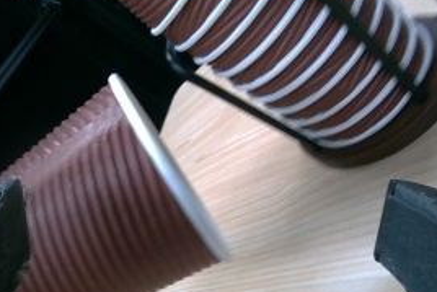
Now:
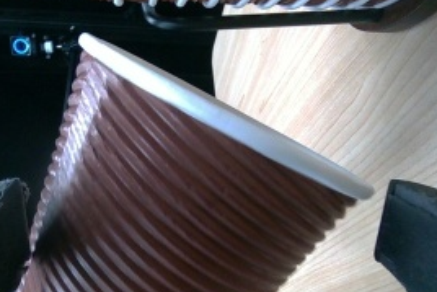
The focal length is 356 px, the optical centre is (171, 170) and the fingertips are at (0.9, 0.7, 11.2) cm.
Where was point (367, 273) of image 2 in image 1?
out of view
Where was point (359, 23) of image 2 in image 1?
[305, 144]
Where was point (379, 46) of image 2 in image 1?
[308, 167]
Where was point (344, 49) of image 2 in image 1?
[285, 154]
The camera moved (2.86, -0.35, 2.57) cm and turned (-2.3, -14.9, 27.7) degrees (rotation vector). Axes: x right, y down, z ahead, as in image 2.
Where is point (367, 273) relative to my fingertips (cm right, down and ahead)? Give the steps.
Match in image 1: out of view, so can't triangulate
Estimated depth: about 20.1 cm
Right of the camera = (x - centre x) * depth / focal length = (367 - 171) * 20.1 / 356 = 11.1 cm
Down from the camera = (y - centre y) * depth / focal length = (273 - 170) * 20.1 / 356 = 5.8 cm
Offset = (right, down, depth) - fingertips = (11.1, 5.8, 20.1) - (0.9, 0.7, 11.2) = (10.2, 5.1, 8.9) cm
Between the fingers? no
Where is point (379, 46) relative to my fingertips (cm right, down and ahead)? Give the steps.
Match in image 1: (308, 167)
Lens distortion: small
Corrected for the turn = (308, 167) rotated by (2.3, 14.9, -27.7) degrees = (402, 54)
Disparity in x = 402 - 379 = 23 px
Pixels from centre = 402 - 171 = 231 px
Depth = (focal length * move right - pixels from centre * move ahead) / disparity = (356 * 2.86 - 231 * 2.57) / 23 = (1018.16 - 593.67) / 23 = 424.49 / 23 = 18.5 cm
Right of the camera = (x - centre x) * depth / focal length = (379 - 171) * 18.5 / 356 = 10.8 cm
Down from the camera = (y - centre y) * depth / focal length = (46 - 170) * 18.5 / 356 = -6.4 cm
Offset = (right, down, depth) - fingertips = (10.8, -6.4, 18.5) - (0.9, 0.7, 11.2) = (9.9, -7.1, 7.3) cm
Between the fingers? no
